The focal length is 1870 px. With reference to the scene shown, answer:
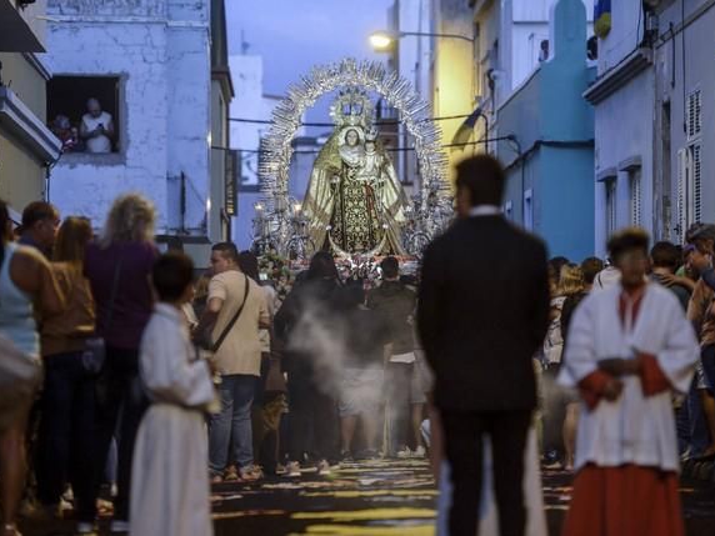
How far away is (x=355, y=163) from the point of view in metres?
40.3

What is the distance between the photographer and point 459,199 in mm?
8147

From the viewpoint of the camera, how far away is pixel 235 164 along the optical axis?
6270 centimetres

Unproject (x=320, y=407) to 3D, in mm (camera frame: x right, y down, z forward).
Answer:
(-333, 1265, 16876)

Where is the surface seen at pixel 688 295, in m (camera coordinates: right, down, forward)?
(2.77, 0.23, 15.62)

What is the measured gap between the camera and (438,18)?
60.5m

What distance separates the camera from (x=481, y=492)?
7.93m

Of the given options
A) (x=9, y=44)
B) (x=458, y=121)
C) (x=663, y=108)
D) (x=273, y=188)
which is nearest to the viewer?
(x=9, y=44)

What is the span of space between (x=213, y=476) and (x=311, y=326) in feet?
5.94

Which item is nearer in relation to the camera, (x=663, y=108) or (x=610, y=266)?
(x=610, y=266)

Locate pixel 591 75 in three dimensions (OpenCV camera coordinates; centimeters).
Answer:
(455, -373, 3620)

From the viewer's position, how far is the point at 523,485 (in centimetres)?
799

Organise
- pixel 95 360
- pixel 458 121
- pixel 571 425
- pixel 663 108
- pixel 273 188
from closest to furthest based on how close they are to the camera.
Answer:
pixel 95 360
pixel 571 425
pixel 663 108
pixel 273 188
pixel 458 121

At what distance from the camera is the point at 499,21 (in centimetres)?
4458

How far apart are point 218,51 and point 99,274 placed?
157ft

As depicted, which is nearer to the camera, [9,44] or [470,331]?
[470,331]

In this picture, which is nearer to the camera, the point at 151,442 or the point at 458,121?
the point at 151,442

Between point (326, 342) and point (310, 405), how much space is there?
58 cm

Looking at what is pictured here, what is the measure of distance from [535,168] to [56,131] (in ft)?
34.8

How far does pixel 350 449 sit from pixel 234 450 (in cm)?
225

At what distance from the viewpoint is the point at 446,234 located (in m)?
8.01

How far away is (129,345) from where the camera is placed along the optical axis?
10818mm

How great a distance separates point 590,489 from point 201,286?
8715 mm
